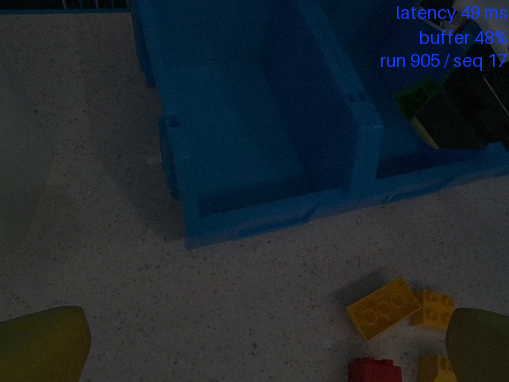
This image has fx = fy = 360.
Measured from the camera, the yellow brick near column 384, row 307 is 313 millimetres away.
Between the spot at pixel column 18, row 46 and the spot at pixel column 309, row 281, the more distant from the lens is the spot at pixel column 18, row 46.
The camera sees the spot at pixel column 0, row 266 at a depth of 292 millimetres.
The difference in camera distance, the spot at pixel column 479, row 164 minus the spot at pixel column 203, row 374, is 69 millimetres.
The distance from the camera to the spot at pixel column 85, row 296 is 292 millimetres.
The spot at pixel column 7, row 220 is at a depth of 272 millimetres.
